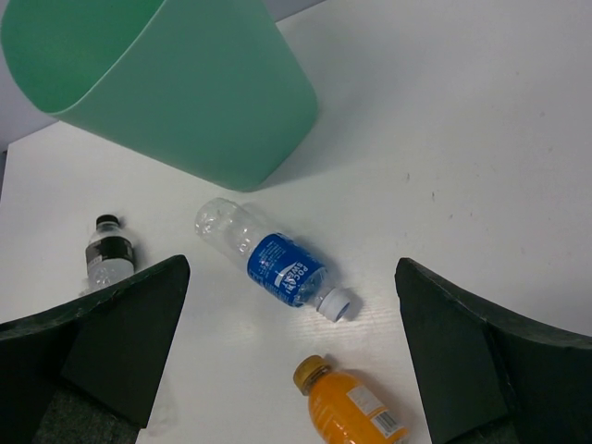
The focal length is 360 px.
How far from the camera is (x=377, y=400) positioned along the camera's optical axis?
1.110ft

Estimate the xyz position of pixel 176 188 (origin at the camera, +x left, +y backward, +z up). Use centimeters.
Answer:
(19.5, -55.2, 4.7)

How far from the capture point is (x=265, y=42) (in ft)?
1.10

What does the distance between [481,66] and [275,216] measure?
0.30m

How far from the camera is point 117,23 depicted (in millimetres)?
407

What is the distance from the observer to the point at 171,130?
1.066ft

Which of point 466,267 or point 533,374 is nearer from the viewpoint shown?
point 533,374

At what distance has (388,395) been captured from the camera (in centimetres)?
37.0

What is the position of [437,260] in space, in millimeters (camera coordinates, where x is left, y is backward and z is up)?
(-139, -380, -43)

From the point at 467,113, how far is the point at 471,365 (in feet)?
1.26

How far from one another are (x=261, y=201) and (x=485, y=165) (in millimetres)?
271

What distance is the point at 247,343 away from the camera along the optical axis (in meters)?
0.45

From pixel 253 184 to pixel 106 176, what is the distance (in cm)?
31.5

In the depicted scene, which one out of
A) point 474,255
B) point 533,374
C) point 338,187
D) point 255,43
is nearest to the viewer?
point 533,374

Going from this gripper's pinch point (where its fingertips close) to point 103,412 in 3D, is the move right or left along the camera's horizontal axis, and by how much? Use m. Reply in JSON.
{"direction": "left", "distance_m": 0.045}

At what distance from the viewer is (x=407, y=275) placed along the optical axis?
5.19 inches

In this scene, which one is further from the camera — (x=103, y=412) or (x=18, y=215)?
(x=18, y=215)

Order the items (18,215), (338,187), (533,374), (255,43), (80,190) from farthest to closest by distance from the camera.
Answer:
(18,215)
(80,190)
(338,187)
(255,43)
(533,374)

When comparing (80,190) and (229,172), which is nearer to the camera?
(229,172)

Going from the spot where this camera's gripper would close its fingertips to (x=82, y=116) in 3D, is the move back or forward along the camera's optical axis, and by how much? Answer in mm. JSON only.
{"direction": "forward", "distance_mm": 122}

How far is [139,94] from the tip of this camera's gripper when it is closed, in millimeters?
211

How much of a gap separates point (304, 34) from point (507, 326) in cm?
53.4

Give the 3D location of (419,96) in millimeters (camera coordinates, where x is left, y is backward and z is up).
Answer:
(-137, -430, 146)

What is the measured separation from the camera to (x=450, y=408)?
0.09m

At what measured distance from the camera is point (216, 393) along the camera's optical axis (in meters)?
0.45

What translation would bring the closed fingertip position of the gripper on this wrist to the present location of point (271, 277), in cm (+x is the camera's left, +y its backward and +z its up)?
(2.9, -23.6, -4.2)

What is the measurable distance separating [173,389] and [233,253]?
21.2cm
